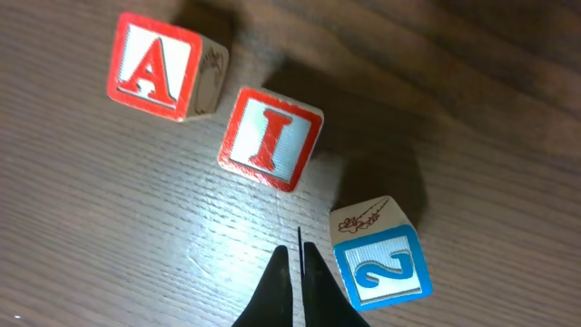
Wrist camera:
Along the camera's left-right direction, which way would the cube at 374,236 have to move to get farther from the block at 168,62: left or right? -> right
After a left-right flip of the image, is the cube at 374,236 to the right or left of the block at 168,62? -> left
